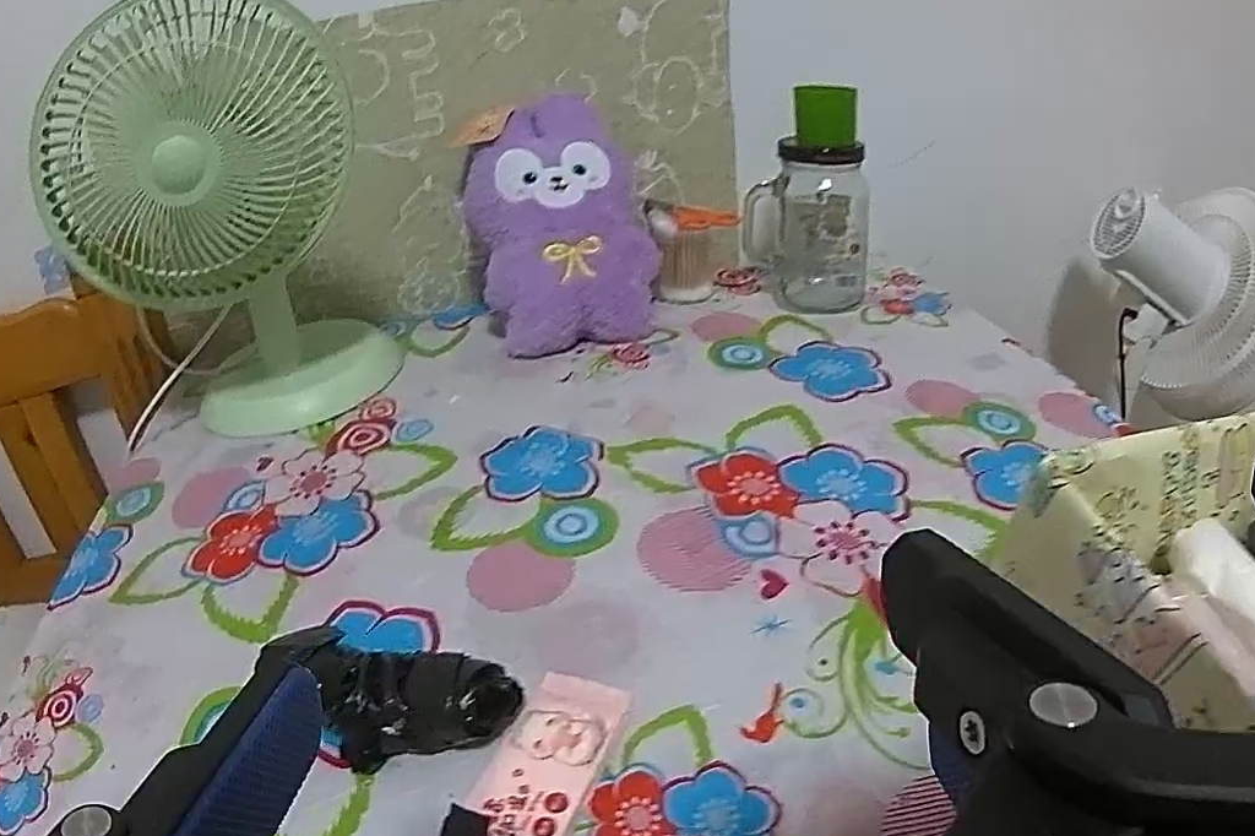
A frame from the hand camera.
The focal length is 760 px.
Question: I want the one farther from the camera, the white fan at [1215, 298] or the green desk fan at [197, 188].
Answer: the white fan

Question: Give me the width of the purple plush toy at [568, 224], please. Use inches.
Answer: about 5.2 inches

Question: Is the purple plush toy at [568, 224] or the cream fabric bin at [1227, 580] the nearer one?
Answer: the cream fabric bin

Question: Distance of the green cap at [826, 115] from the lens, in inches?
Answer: about 20.9 inches

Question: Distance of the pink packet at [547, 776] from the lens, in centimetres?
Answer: about 25.5 centimetres

